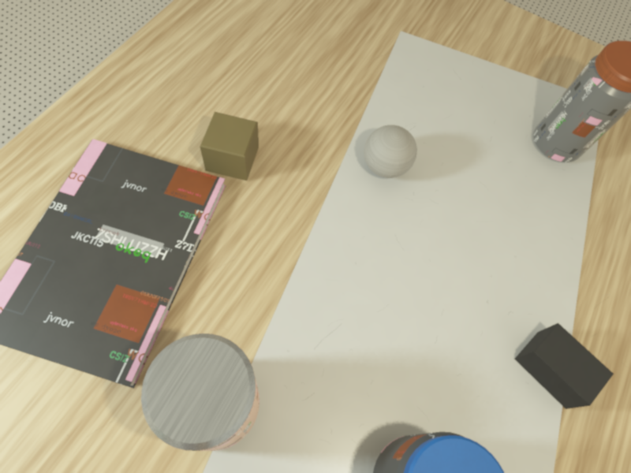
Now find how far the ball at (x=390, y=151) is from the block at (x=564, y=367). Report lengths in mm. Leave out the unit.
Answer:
255
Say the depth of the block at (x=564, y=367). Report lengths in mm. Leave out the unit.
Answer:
399
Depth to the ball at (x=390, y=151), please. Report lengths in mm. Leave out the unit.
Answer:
465
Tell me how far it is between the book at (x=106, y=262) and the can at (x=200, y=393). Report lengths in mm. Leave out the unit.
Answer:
197
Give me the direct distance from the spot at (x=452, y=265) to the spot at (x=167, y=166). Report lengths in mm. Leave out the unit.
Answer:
316
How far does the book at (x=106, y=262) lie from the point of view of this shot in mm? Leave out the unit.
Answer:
429
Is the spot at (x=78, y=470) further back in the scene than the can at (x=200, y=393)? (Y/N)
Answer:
Y
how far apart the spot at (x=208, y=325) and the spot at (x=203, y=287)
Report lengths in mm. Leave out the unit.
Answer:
38
